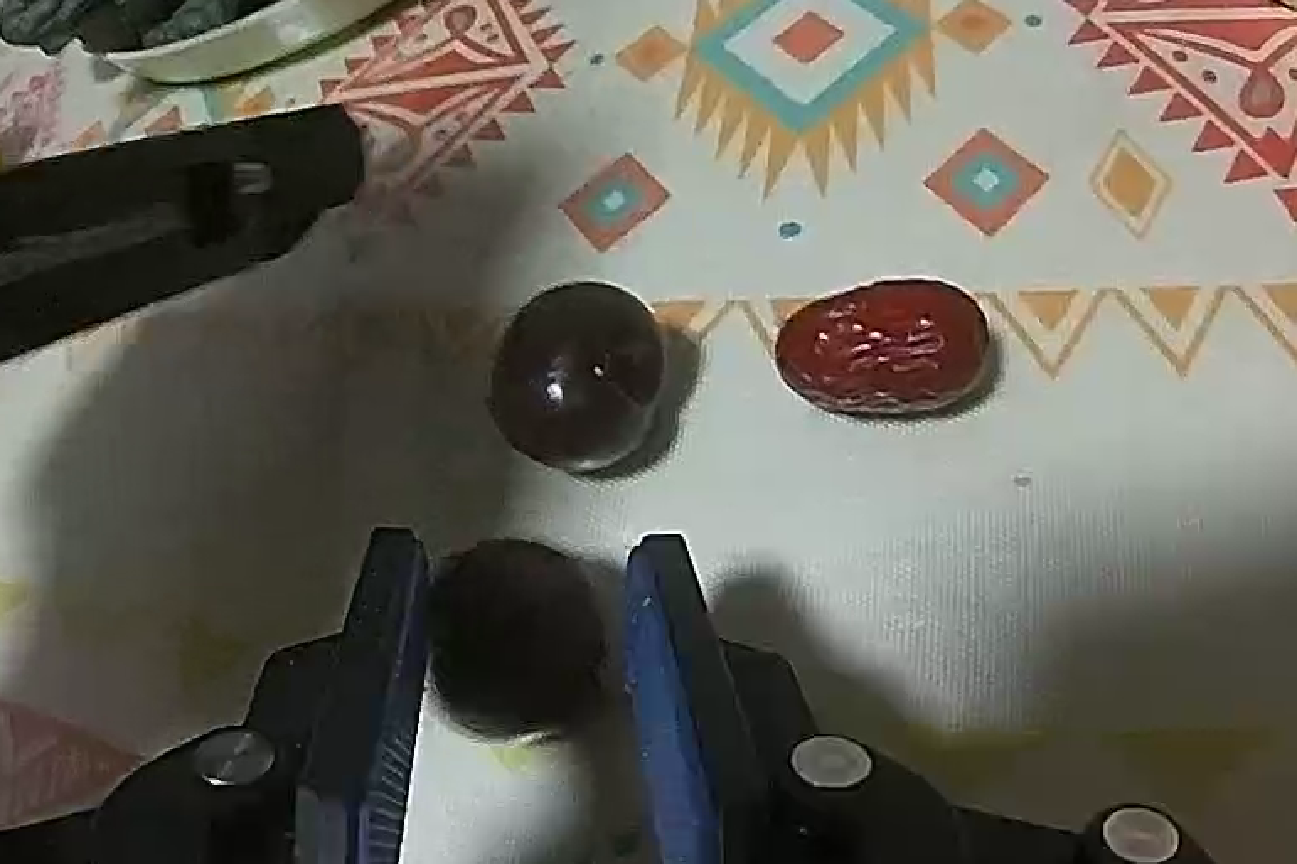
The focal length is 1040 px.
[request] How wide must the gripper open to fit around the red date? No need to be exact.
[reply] 2 cm.
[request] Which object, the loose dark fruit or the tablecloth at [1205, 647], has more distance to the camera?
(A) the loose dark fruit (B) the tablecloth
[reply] (A) the loose dark fruit
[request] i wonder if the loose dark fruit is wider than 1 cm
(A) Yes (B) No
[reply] (A) Yes
